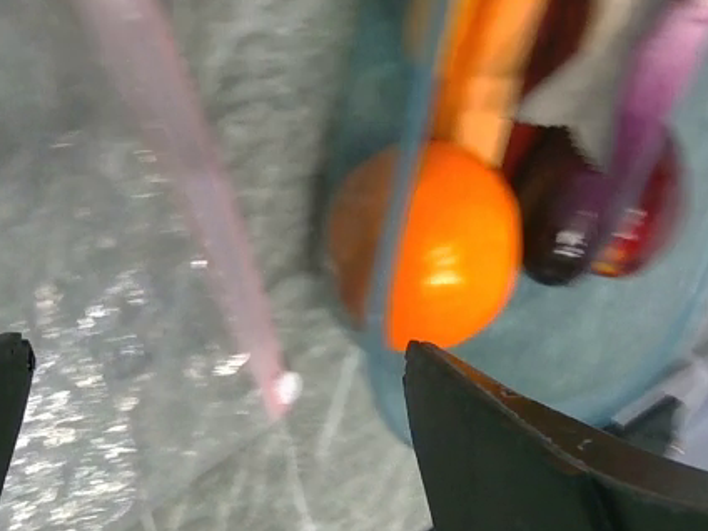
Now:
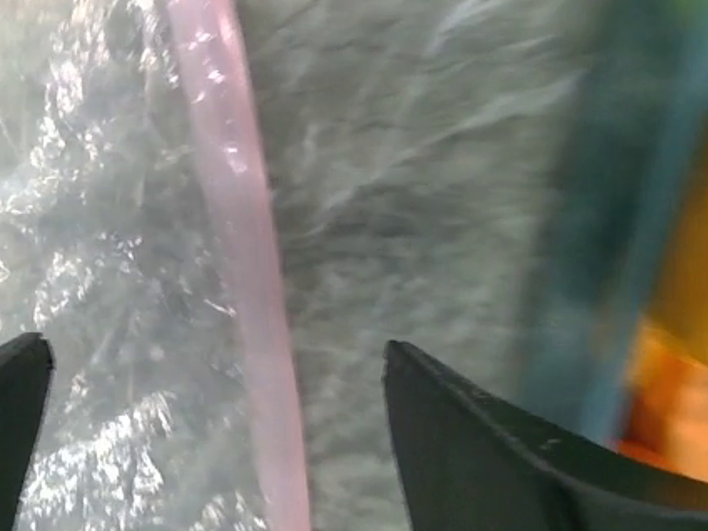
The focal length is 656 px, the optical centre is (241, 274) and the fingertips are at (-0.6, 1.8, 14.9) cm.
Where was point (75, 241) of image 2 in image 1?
[3, 159]
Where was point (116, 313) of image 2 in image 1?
[61, 215]
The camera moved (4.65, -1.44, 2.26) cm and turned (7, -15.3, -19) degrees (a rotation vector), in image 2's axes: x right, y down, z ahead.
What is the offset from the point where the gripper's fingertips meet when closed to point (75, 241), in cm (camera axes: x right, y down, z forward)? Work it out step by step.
Same point in image 1: (3, 159)
Lens distortion: small
Without the rotation = (3, 159) rotated by (-7, 15.3, 19) degrees = (221, 205)
Disparity in x = 221 - 75 = 146 px
Pixels from centre = 221 - 241 = -20 px
Depth = (focal length * move right - pixels from centre * move ahead) / disparity = (656 * 4.65 - (-20) * 2.26) / 146 = (3050.4 - (-45.2)) / 146 = 3095.6 / 146 = 21.2 cm
Right of the camera = (x - centre x) * depth / focal length = (75 - 241) * 21.2 / 656 = -5.4 cm
Down from the camera = (y - centre y) * depth / focal length = (241 - 274) * 21.2 / 656 = -1.1 cm
From the fingertips = (right, down, depth) - fingertips = (-5.4, -1.1, 21.2) - (-0.6, 1.8, 14.9) = (-4.8, -2.9, 6.3) cm
Between the fingers? no
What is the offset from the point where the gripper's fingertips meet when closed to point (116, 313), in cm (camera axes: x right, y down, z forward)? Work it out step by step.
Same point in image 1: (61, 215)
Lens distortion: small
Without the rotation = (61, 215) rotated by (-7, 15.3, 19) degrees = (253, 270)
Disparity in x = 253 - 116 = 137 px
Pixels from centre = 253 - 241 = 12 px
Depth = (focal length * move right - pixels from centre * move ahead) / disparity = (656 * 4.65 - 12 * 2.26) / 137 = (3050.4 - 27.12) / 137 = 3023.28 / 137 = 22.1 cm
Right of the camera = (x - centre x) * depth / focal length = (116 - 241) * 22.1 / 656 = -4.2 cm
Down from the camera = (y - centre y) * depth / focal length = (313 - 274) * 22.1 / 656 = 1.3 cm
From the fingertips = (right, down, depth) - fingertips = (-4.2, 1.3, 22.1) - (-0.6, 1.8, 14.9) = (-3.6, -0.5, 7.2) cm
Between the fingers? no
